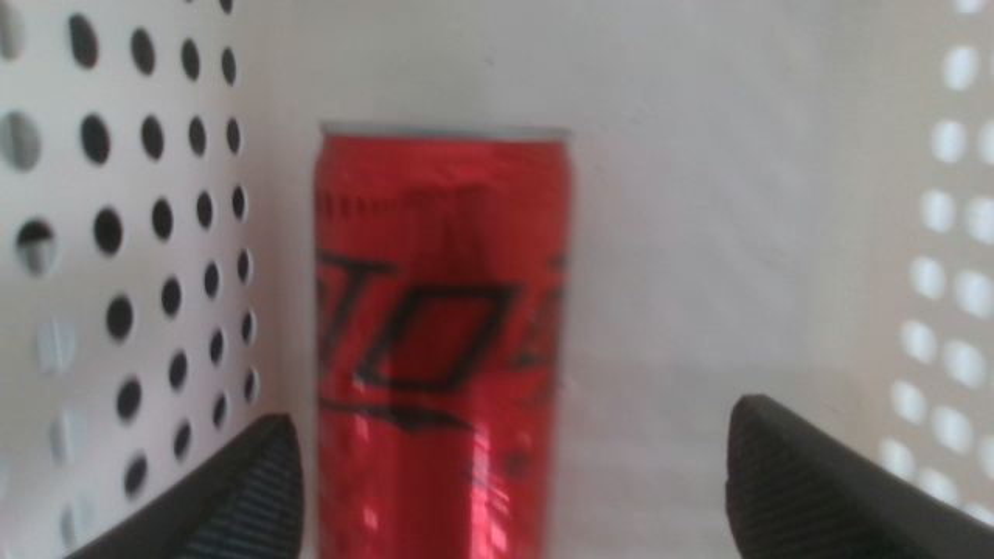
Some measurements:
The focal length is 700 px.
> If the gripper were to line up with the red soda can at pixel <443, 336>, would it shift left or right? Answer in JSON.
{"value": "left"}
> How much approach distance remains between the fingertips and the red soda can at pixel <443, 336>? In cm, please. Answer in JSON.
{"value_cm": 3.5}
